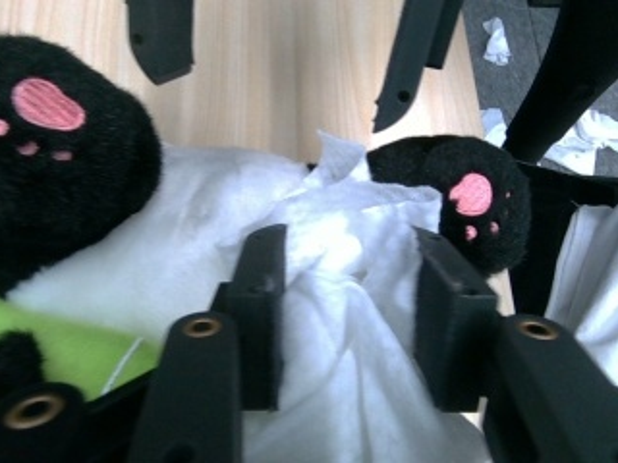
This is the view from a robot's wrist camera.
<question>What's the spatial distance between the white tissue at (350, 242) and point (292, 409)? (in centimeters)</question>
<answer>about 3.7 centimeters</answer>
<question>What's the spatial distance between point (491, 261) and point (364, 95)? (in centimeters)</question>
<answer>about 15.5 centimeters</answer>
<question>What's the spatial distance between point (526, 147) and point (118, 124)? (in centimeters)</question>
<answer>about 46.5 centimeters</answer>
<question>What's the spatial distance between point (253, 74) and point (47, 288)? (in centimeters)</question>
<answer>about 17.3 centimeters</answer>
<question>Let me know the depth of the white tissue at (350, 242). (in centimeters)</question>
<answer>about 9.3 centimeters</answer>
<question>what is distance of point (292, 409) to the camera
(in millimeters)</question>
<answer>about 77 millimeters</answer>
